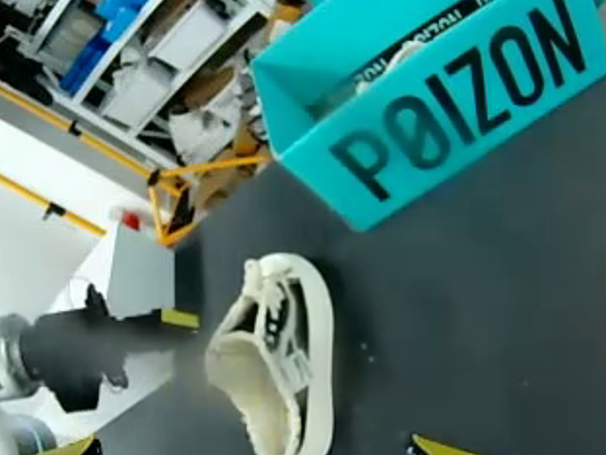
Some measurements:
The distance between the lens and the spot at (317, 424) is three hundred seventy-one millimetres.
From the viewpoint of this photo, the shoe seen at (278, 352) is three hundred eighty-four millimetres away.
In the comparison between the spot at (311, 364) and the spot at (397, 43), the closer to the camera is the spot at (311, 364).
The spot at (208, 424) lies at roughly five hundred three millimetres from the camera.
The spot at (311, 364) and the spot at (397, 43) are four hundred ninety-six millimetres apart.
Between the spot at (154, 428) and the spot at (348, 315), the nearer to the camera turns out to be the spot at (348, 315).
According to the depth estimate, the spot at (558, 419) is two hundred fifty-four millimetres from the camera.
